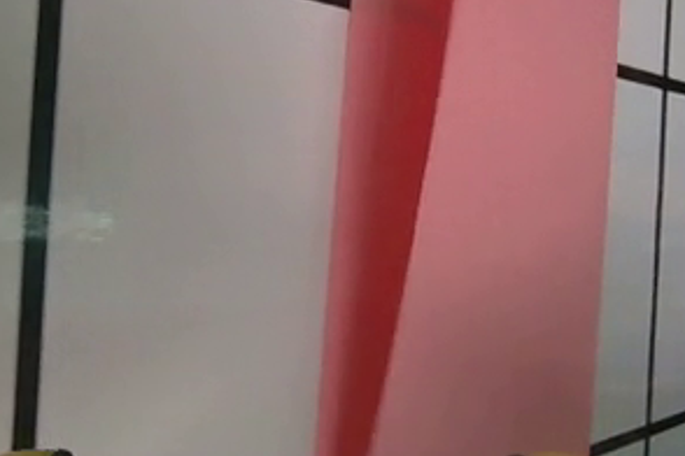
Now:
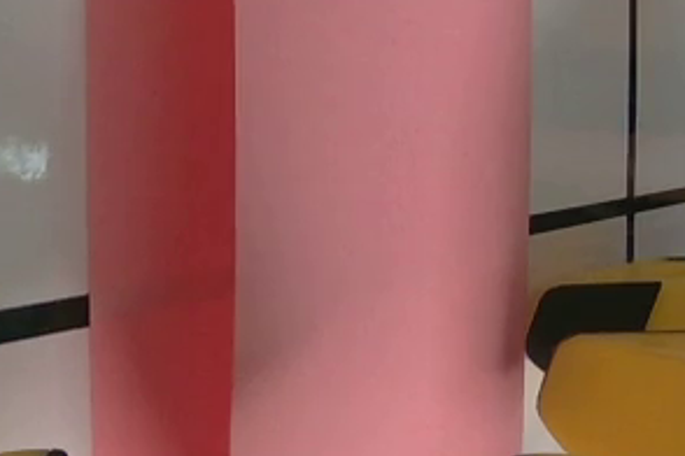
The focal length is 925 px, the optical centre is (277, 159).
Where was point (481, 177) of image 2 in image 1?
[565, 9]
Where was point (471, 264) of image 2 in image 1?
[556, 71]
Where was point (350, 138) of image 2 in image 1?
out of view
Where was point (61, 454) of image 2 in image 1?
on the gripper
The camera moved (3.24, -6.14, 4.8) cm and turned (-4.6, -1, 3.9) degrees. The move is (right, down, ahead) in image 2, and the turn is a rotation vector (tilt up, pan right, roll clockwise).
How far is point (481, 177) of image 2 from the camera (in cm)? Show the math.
Same point in image 1: (565, 9)
Lens distortion: small
Corrected for the turn = (565, 9) rotated by (4.6, 1, -3.9) degrees = (574, -90)
Shift in y = -90 − 177 = -267 px
Pixels from centre = -90 − 159 = -249 px
Depth = (focal length × move down − pixels from centre × move ahead) ÷ shift = (925 × (-6.14) − (-249) × 4.8) ÷ (-267) = (-5679.5 − (-1195.2)) ÷ (-267) = -4484.3 ÷ (-267) = 16.8 cm
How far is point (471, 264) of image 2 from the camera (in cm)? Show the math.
Same point in image 1: (556, 71)
Lens distortion: small
Corrected for the turn = (556, 71) rotated by (4.6, 1, -3.9) degrees = (568, -25)
Shift in y = -25 − 264 = -289 px
Pixels from centre = -25 − 159 = -184 px
Depth = (focal length × move down − pixels from centre × move ahead) ÷ shift = (925 × (-6.14) − (-184) × 4.8) ÷ (-289) = (-5679.5 − (-883.2)) ÷ (-289) = -4796.3 ÷ (-289) = 16.6 cm
